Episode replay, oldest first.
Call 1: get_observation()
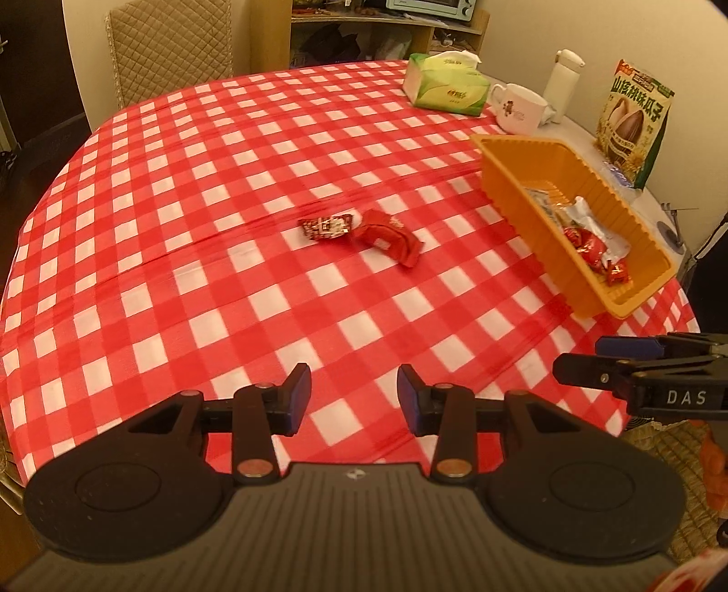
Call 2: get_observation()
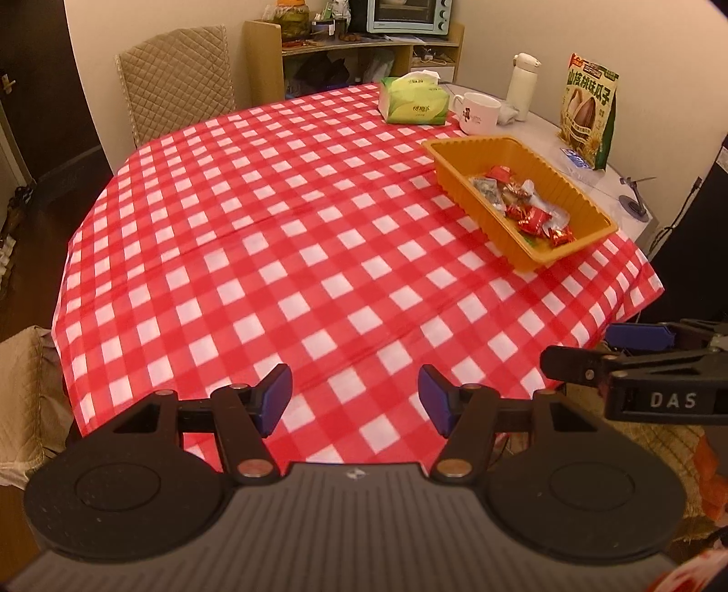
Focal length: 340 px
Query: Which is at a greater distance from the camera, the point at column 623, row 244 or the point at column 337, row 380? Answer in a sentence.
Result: Out of the point at column 623, row 244 and the point at column 337, row 380, the one further from the camera is the point at column 623, row 244.
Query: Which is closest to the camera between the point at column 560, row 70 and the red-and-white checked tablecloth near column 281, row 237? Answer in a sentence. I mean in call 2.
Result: Weighing the point at column 560, row 70 against the red-and-white checked tablecloth near column 281, row 237 for camera distance, the nearer is the red-and-white checked tablecloth near column 281, row 237.
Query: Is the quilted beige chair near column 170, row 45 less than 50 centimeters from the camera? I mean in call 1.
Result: No.
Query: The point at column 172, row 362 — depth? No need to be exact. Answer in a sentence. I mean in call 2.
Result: The point at column 172, row 362 sits 32 centimeters from the camera.
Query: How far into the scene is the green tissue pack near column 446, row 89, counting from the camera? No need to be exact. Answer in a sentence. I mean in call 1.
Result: The z-distance from the camera to the green tissue pack near column 446, row 89 is 50 centimeters.
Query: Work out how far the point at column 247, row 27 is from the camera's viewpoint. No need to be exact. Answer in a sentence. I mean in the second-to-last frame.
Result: Measured from the camera, the point at column 247, row 27 is 102 centimeters away.
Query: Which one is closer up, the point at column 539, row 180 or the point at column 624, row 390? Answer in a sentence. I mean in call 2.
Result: Between the point at column 624, row 390 and the point at column 539, row 180, the nearer to the camera turns out to be the point at column 624, row 390.
